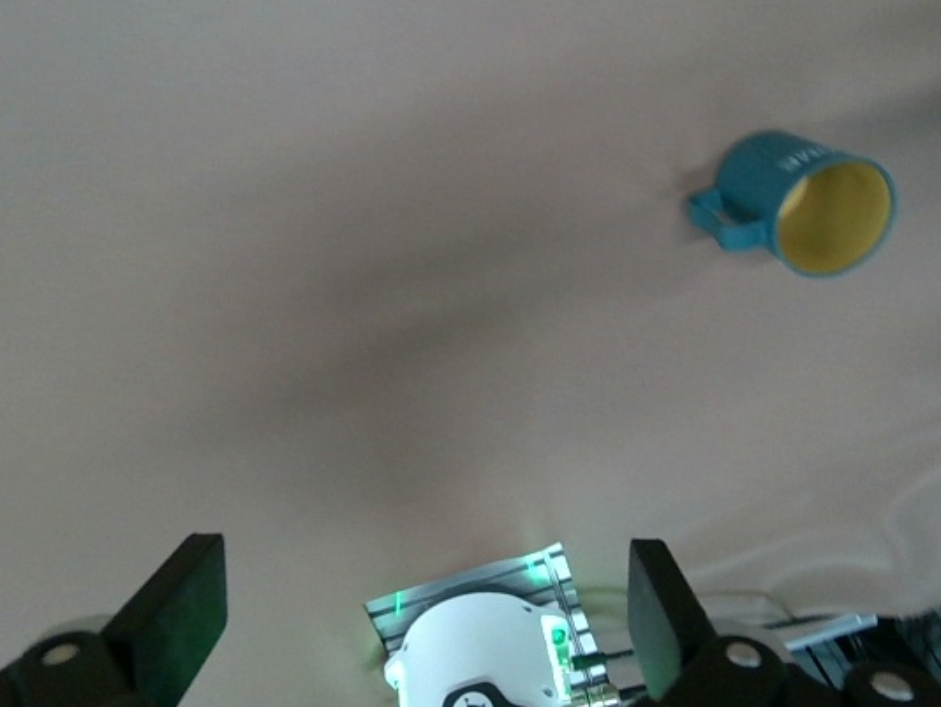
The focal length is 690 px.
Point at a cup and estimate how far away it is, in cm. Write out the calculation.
Pixel: (774, 200)
Edge pixels: (717, 178), (884, 233)
Size in pixels = √((884 − 717)² + (233 − 178)²) = 176 px
Actual size ≈ 11.4 cm
Depth = focal length × actual size ÷ size in pixels = 690 × 11.4 ÷ 176 = 44.7 cm
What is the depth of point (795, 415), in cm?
61.0
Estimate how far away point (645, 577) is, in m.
0.133
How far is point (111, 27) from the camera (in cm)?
41.9
